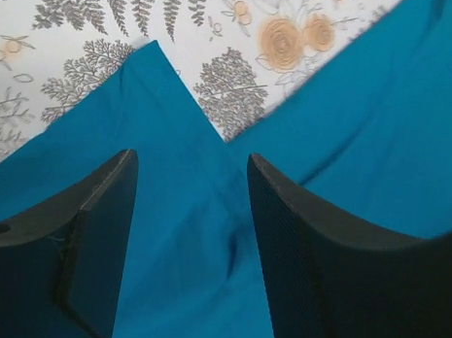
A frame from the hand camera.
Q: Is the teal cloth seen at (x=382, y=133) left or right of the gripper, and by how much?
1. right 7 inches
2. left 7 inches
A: 1
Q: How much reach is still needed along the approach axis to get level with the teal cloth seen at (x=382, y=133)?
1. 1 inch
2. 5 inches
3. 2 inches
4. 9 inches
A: 2
